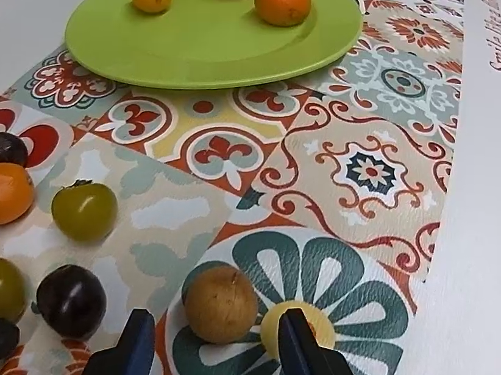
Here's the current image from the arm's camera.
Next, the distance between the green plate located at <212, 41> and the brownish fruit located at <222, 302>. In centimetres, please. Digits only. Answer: 18.9
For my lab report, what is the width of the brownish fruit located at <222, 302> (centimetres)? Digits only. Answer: 2.5
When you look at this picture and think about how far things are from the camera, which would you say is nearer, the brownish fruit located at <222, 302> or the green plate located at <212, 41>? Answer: brownish fruit
